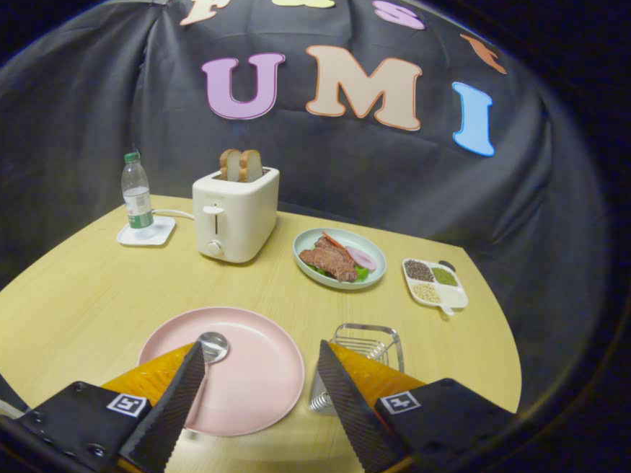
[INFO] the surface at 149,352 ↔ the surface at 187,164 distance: 0.770 meters.
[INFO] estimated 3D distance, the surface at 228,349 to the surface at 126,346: 0.156 meters.
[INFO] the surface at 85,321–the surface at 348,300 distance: 0.465 meters.
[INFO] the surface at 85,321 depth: 0.216 meters.
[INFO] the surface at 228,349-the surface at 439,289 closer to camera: The surface at 228,349.
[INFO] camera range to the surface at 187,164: 0.744 meters.
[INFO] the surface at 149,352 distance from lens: 0.200 meters.
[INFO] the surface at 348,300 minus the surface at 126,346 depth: 0.193 meters.
